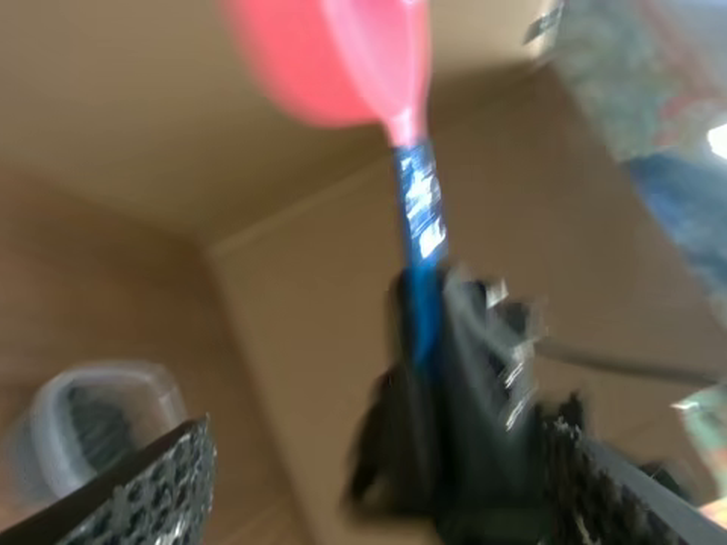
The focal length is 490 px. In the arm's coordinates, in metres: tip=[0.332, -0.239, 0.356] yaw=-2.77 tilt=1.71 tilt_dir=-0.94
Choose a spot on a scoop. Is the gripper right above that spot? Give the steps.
Scoop: at (335, 61)
Where the gripper would land: left of the image
Offset right in the image ≈ -0.080 m (measured parallel to the ground, though from here the point appears right of the landing spot)
Offset up in the image ≈ 0.053 m
Image right, in the arm's axes = (cos(yaw), sin(yaw)) = (cos(-2.77), sin(-2.77)) = (-0.932, -0.363)
Image up, in the arm's axes = (-sin(yaw), cos(yaw)) = (0.363, -0.932)
Move = offset right × image right + offset up × image up = -0.080 × (-0.932, -0.363) + 0.053 × (0.363, -0.932) = (0.094, -0.020) m
Target = tip + move = (0.332, -0.239) + (0.094, -0.020) = (0.426, -0.259) m
Length of the move = √(0.094² + (-0.020)²) = 0.096 m
Lined up (within 0.02 m)? 0.096 ≥ 0.02, so no
